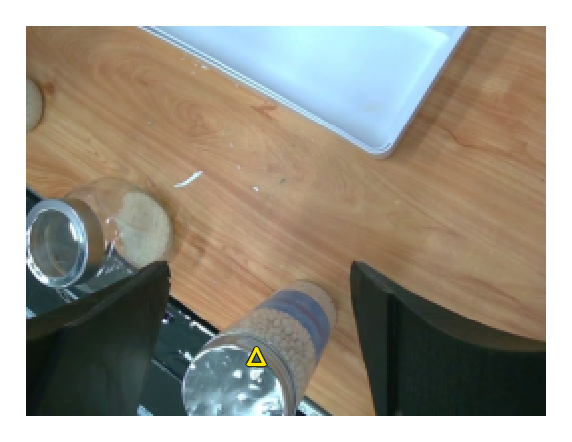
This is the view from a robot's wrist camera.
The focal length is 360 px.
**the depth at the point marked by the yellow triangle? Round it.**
about 7 inches

